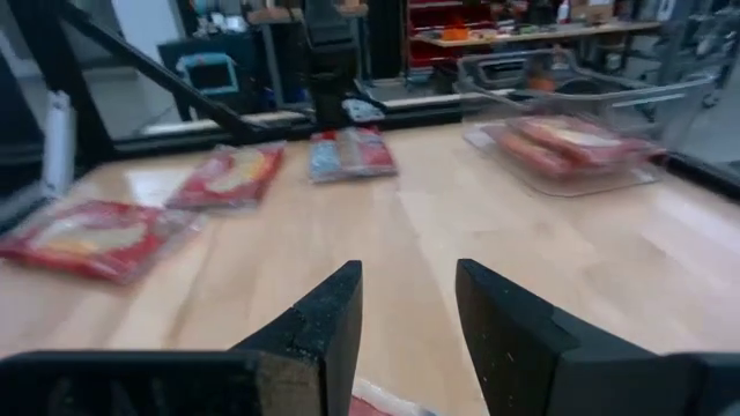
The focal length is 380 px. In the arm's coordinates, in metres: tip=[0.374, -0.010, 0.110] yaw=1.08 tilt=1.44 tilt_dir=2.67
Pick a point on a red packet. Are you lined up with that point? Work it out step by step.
Red packet: pixel (96, 238)
Spot straight below the gripper: below the picture
Error right in the picture ≈ -0.276 m
Error up in the picture ≈ 0.200 m
Picture right, in the arm's axes = (cos(yaw), sin(yaw)) = (cos(1.08), sin(1.08)) = (0.471, 0.882)
Picture up, in the arm's axes = (-sin(yaw), cos(yaw)) = (-0.882, 0.471)
Move = error right × picture right + error up × picture up = -0.276 × (0.471, 0.882) + 0.200 × (-0.882, 0.471) = (-0.306, -0.149) m
Goal = tip + move = (0.374, -0.010) + (-0.306, -0.149) = (0.068, -0.159) m
Length of the move = √((-0.306)² + (-0.149)²) = 0.340 m
Lined up (within 0.02 m)? 0.340 ≥ 0.02, so no
